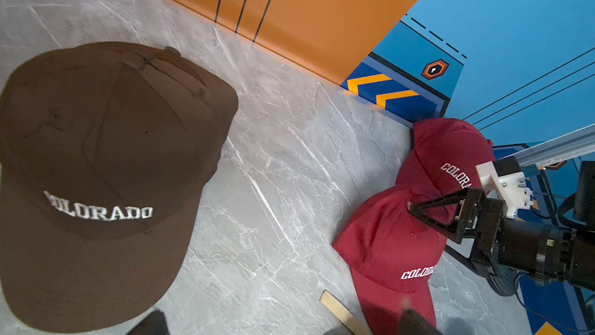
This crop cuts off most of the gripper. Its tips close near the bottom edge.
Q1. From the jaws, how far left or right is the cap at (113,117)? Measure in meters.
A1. 0.123 meters to the left

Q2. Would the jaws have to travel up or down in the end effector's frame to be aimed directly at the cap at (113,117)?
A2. up

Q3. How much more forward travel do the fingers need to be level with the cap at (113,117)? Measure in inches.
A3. roughly 4.5 inches

